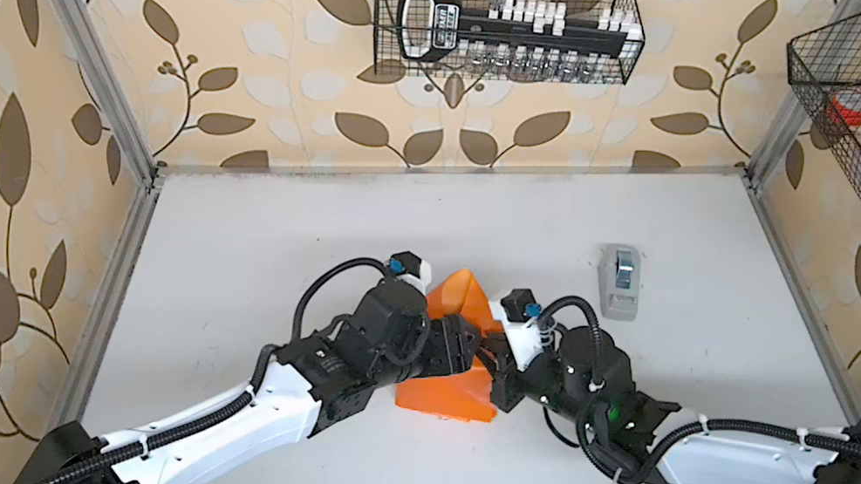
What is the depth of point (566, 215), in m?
1.212
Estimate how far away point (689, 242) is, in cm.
112.6
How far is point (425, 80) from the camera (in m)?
1.107
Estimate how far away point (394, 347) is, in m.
0.647
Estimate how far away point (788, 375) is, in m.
0.964
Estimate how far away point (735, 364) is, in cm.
97.0
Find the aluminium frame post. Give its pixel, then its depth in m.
(146, 163), 1.241 m
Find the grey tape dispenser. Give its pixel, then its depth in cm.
(619, 264), 101.9 cm
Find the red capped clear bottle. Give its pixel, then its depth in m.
(853, 112), 0.898 m
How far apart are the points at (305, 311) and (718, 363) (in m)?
0.639
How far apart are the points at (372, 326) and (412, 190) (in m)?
0.631
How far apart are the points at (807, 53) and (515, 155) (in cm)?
50.4
